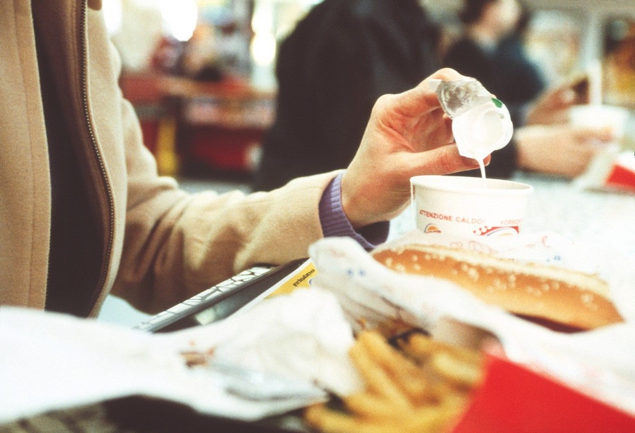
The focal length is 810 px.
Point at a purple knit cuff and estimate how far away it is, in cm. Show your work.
Location: (342, 222)
Endpoints: (321, 198), (378, 244)
Size in pixels = sqrt((378 - 321)^2 + (244 - 198)^2) = 73 px
Physical size: about 6.2 cm
Depth = focal length * physical size / size in pixels = 810 * 6.2 / 73 = 68.8 cm
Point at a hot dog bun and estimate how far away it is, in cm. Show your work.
Location: (512, 285)
Endpoints: (375, 250), (621, 317)
Size in pixels = sqrt((621 - 375)^2 + (317 - 250)^2) = 255 px
Physical size: about 15.9 cm
Depth = focal length * physical size / size in pixels = 810 * 15.9 / 255 = 50.5 cm
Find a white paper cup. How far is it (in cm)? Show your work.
Location: (468, 205)
Endpoints: (413, 201), (526, 208)
Size in pixels = sqrt((526 - 413)^2 + (208 - 201)^2) = 113 px
Physical size: about 8.0 cm
Depth = focal length * physical size / size in pixels = 810 * 8.0 / 113 = 57.3 cm
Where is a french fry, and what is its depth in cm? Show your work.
Location: (378, 378)
Endpoints: (351, 348), (406, 410)
Size in pixels = sqrt((406 - 351)^2 + (410 - 348)^2) = 83 px
Physical size: about 4.3 cm
Depth = focal length * physical size / size in pixels = 810 * 4.3 / 83 = 42.0 cm
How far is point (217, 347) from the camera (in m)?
0.46
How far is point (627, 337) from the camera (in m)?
0.44
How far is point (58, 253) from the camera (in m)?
0.73
